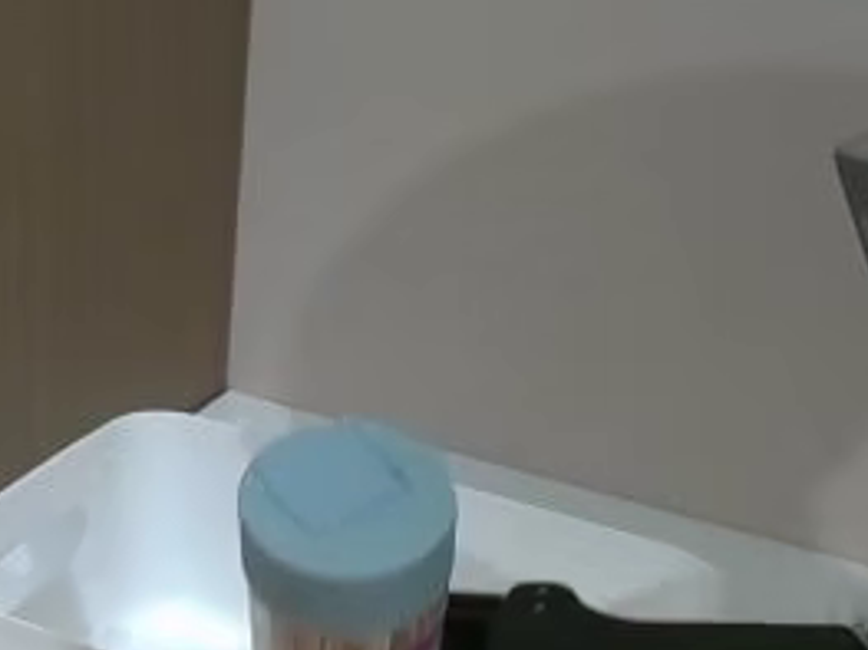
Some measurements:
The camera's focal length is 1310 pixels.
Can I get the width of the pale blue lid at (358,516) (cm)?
Approximately 4.9 centimetres

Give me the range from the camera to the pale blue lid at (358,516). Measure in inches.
Approximately 12.1 inches

